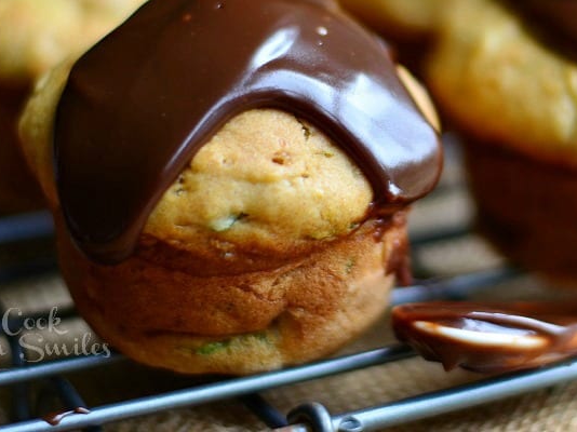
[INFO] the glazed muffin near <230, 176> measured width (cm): 5.3
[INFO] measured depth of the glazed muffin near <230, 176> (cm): 21.3
